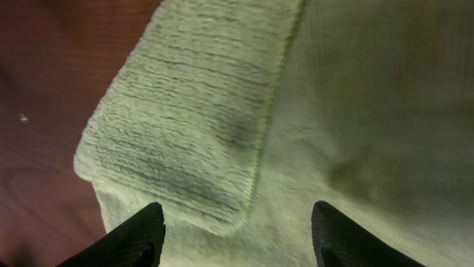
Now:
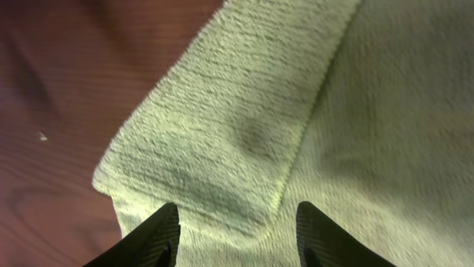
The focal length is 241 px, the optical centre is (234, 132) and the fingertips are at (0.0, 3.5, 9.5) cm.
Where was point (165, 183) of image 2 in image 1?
[140, 174]
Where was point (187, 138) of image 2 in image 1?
[158, 126]
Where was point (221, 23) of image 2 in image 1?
[175, 6]
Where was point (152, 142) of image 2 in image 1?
[125, 133]
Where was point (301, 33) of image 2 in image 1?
[256, 11]
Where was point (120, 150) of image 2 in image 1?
[95, 142]
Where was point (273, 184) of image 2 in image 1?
[244, 170]
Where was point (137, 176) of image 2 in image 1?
[114, 168]
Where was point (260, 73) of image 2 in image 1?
[221, 56]
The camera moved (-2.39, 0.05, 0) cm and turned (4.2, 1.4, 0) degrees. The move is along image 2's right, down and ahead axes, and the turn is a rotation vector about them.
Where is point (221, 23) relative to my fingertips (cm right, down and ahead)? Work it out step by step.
Match in image 1: (175, 6)
Lens distortion: small
With the camera's turn undone = (175, 6) rotated by (-4.2, -1.4, 0) degrees = (171, 27)
Shift in x = 171 - 221 = -50 px
Pixels from centre = 171 - 234 = -63 px
Depth = (focal length · move right - pixels from centre · move ahead) / shift = (241 · (-2.39) - (-63) · 0) / (-50) = (-575.99 - 0) / (-50) = -575.99 / (-50) = 11.5 cm
Right of the camera = (x - centre x) · depth / focal length = (221 - 234) · 11.5 / 241 = -0.6 cm
Down from the camera = (y - centre y) · depth / focal length = (23 - 132) · 11.5 / 241 = -5.2 cm
From the fingertips = (right, down, depth) - fingertips = (-0.6, -5.2, 11.5) - (0.0, 3.5, 9.5) = (-0.6, -8.7, 2.0) cm
If I closed now, would that point be between the fingertips? no
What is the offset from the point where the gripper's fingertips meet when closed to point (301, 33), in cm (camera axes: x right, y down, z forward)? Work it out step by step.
Match in image 1: (256, 11)
Lens distortion: small
With the camera's turn undone = (256, 11) rotated by (-4.2, -1.4, 0) degrees = (249, 33)
Shift in x = 249 - 301 = -52 px
Pixels from centre = 249 - 234 = 15 px
Depth = (focal length · move right - pixels from centre · move ahead) / shift = (241 · (-2.39) - 15 · 0) / (-52) = (-575.99 - 0) / (-52) = -575.99 / (-52) = 11.1 cm
Right of the camera = (x - centre x) · depth / focal length = (301 - 234) · 11.1 / 241 = 3.1 cm
Down from the camera = (y - centre y) · depth / focal length = (33 - 132) · 11.1 / 241 = -4.6 cm
From the fingertips = (right, down, depth) - fingertips = (3.1, -4.6, 11.1) - (0.0, 3.5, 9.5) = (3.1, -8.1, 1.6) cm
If I closed now, would that point be between the fingertips? no
